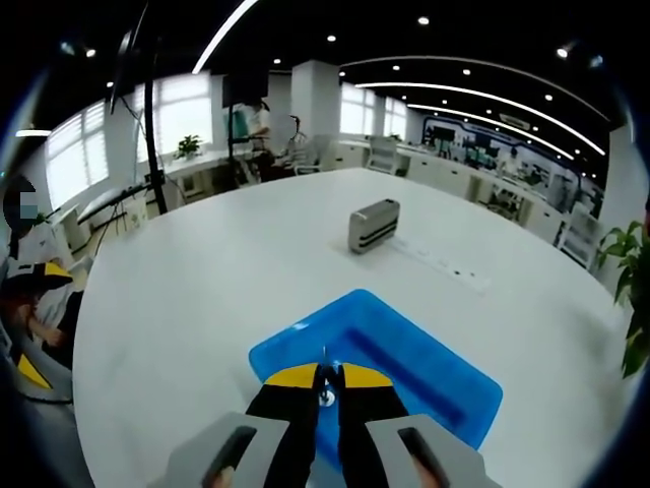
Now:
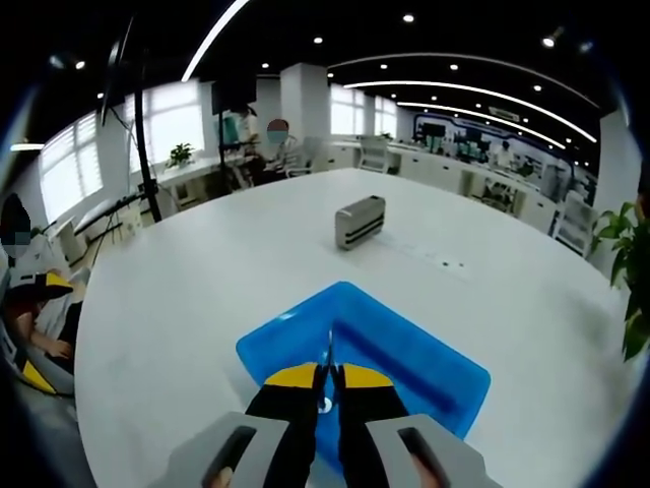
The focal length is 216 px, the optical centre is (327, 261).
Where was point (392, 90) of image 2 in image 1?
[403, 92]
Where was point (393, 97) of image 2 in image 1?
[404, 98]
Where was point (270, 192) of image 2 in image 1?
[279, 189]
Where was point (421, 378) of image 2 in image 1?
[434, 389]
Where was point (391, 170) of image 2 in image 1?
[399, 172]
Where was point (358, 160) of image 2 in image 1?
[366, 160]
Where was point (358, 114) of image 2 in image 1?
[367, 114]
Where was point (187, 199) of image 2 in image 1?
[193, 191]
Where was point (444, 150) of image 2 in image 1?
[452, 155]
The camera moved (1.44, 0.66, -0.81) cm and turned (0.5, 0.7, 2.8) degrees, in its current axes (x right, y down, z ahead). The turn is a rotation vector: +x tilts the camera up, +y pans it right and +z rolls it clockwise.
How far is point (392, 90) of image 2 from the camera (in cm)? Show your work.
Match in image 1: (403, 92)
Lens distortion: too large to triangulate
Estimated depth ~ 454.3 cm
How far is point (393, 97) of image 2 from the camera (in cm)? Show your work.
Match in image 1: (404, 98)
Lens distortion: too large to triangulate
Estimated depth ~ 477.2 cm
